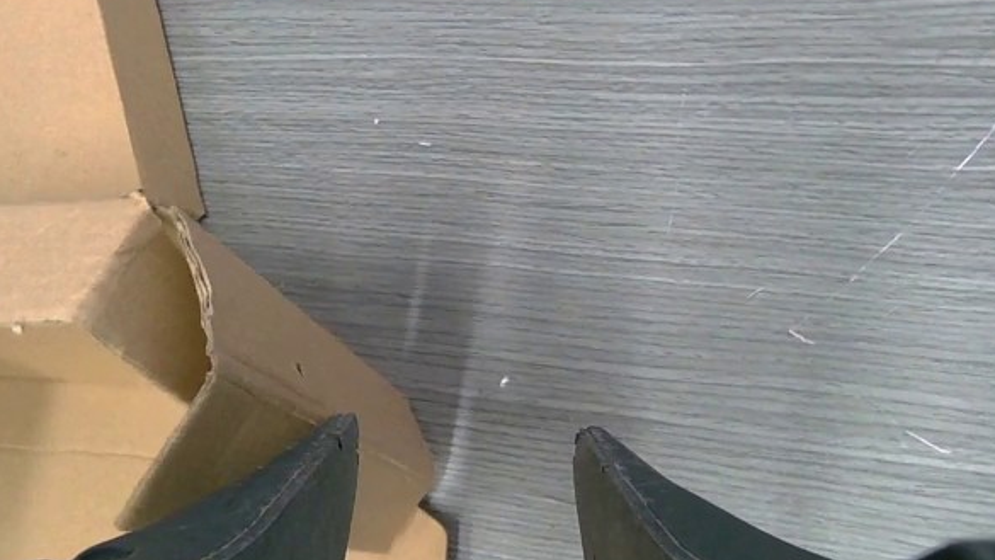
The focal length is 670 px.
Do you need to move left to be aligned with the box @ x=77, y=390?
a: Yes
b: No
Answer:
a: Yes
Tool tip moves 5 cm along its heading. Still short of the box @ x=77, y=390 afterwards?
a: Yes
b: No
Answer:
a: Yes
